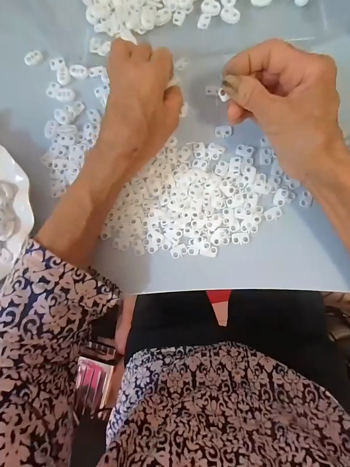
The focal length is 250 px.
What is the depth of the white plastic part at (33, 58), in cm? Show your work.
Endpoints: (24, 57), (43, 57)
Physical size ≈ 2.3 cm
Size in the image = 43 - 24 = 19 px
Depth = focal length · physical size / size in the image = 250 · 2.3 / 19 = 30.3 cm
